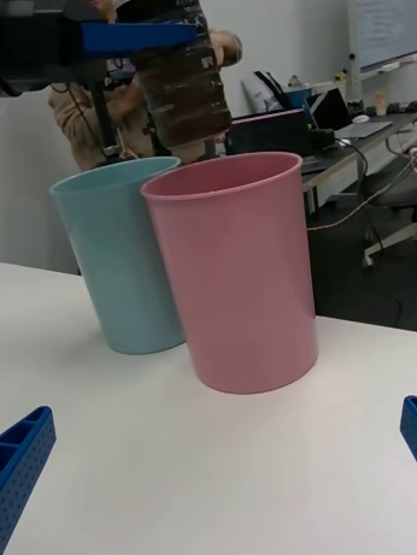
Input: I need to know which is nearer the camera, the light blue bin at column 119, row 254 or the pink bin at column 238, row 271.
Output: the pink bin
Input: Find the difference in distance from the camera, pixel column 176, row 116 versus pixel column 22, row 6. Give it in mm.
Output: 90 mm
Input: Where along the depth axis is pixel column 122, row 257, counting from the camera, in mm?
Output: 535 mm
Input: Depth estimate for pixel column 174, row 41, please. Give it in mm.
Output: 407 mm
Input: pixel column 178, row 213 vs pixel column 156, row 247, which is further away
Output: pixel column 156, row 247
Input: How much distance separates the camera from pixel column 353, row 402, in mm?
Output: 435 mm
Input: dist the light blue bin at column 119, row 254 to the pink bin at column 238, row 271, in mm?
Output: 166 mm
